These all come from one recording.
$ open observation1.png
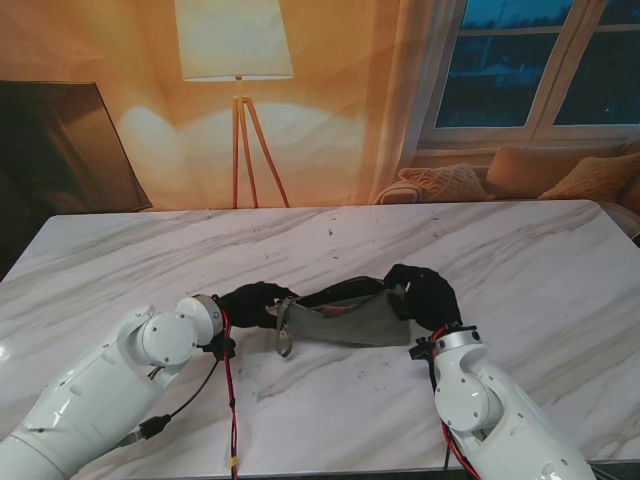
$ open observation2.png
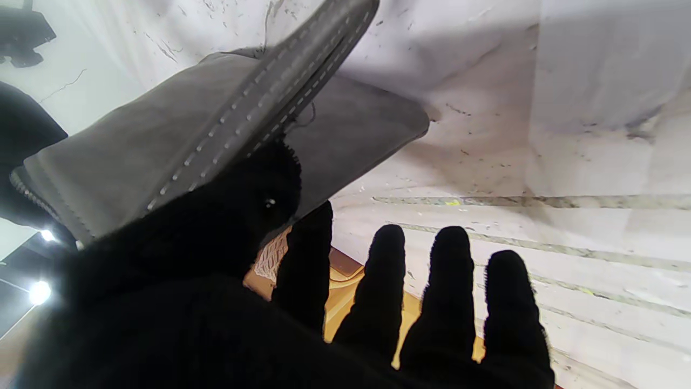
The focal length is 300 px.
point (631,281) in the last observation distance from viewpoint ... 17 centimeters
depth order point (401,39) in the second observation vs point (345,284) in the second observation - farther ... point (345,284) in the second observation
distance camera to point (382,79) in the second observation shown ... 17 centimeters
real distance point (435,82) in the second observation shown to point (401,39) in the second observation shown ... 3 centimeters
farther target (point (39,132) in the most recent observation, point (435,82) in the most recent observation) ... point (39,132) in the most recent observation
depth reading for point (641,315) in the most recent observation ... 18 centimeters
